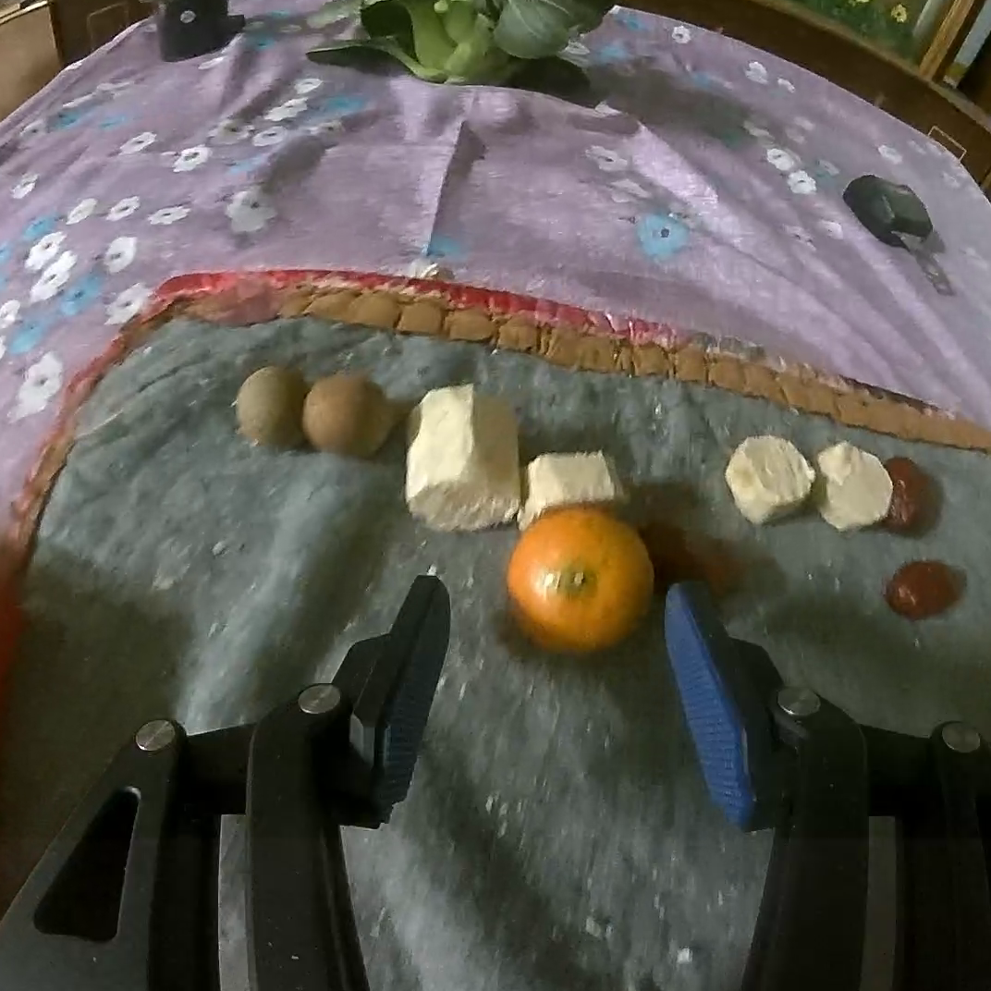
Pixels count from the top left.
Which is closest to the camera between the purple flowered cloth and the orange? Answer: Of the purple flowered cloth and the orange, the shallower in depth is the orange.
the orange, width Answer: The real-world width of the orange is close to 3.2 cm.
